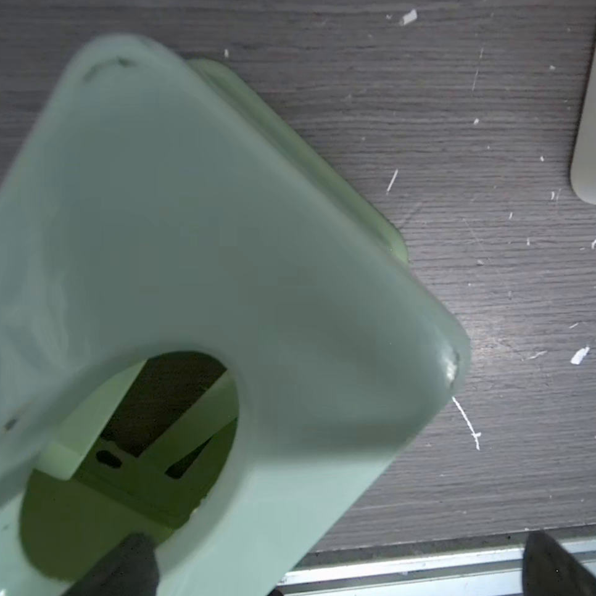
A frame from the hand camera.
The lateral move that lines the hand up with the mint green tissue box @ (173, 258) is 3.2 centimeters to the left.
The mint green tissue box lies ahead of the gripper tips, along the gripper axis, by 1.9 centimeters.
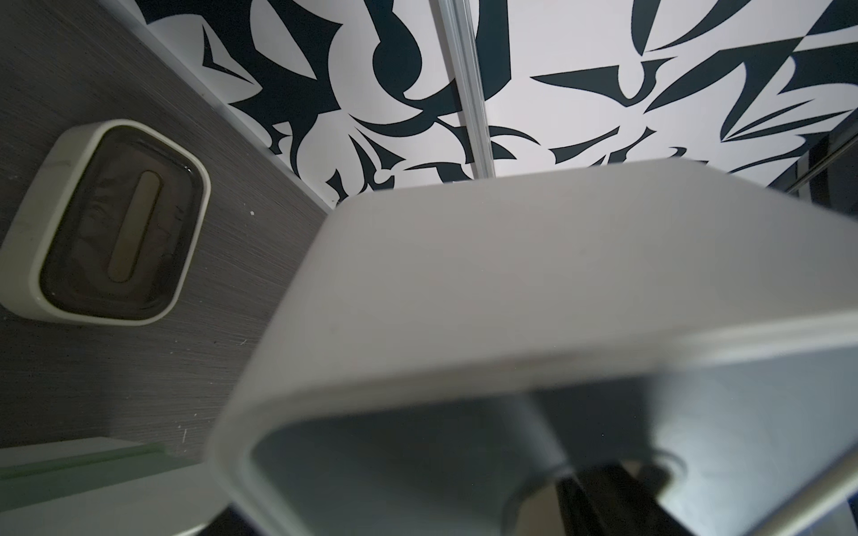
The lateral move that lines the hand up with the dark lid @ (111, 223) is 32.7 centimeters to the left.
The dark lid @ (111, 223) lies ahead of the gripper tips, along the gripper axis, by 22.2 centimeters.
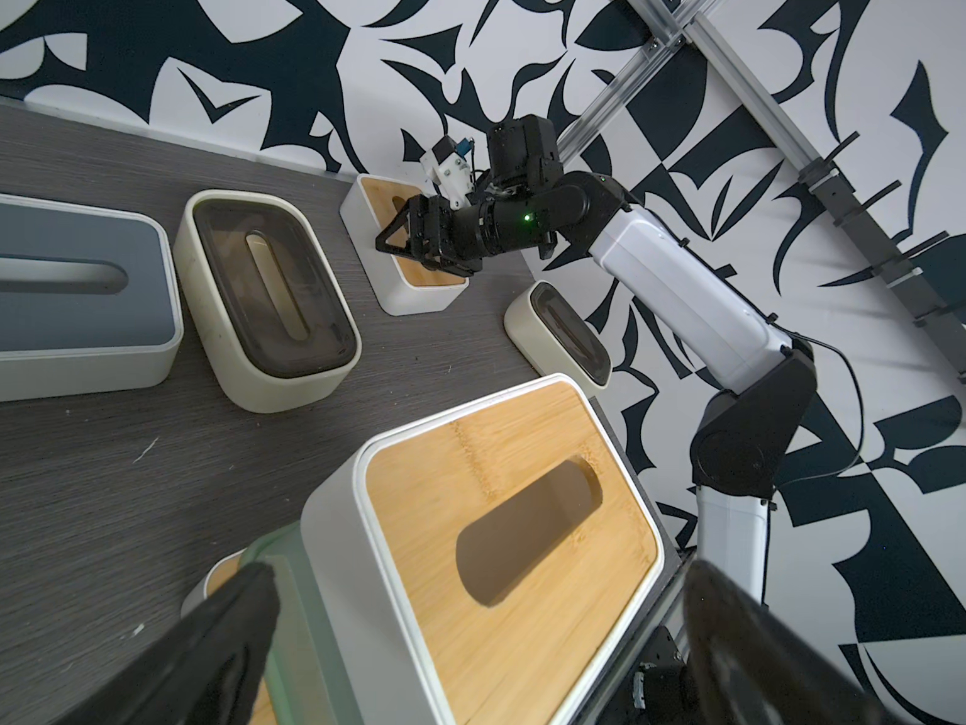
The lateral move that lines the hand up with the white bamboo-lidded tissue box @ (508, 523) is 1.8 centimeters to the right.
The white bamboo-lidded tissue box lies ahead of the gripper tips, along the gripper axis, by 7.7 centimeters.
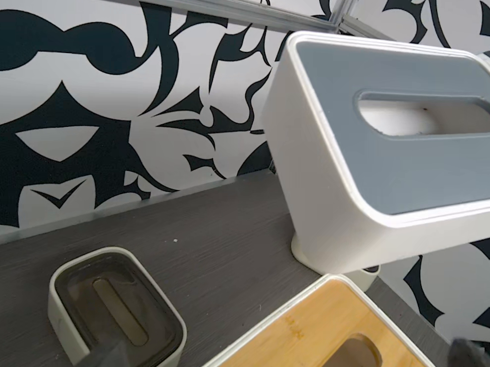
The lateral move that lines the hand up with the grey-lidded box @ (426, 154) is 8.2 centimeters to the right.
The grey-lidded box @ (426, 154) lies ahead of the gripper tips, along the gripper axis, by 10.7 centimeters.
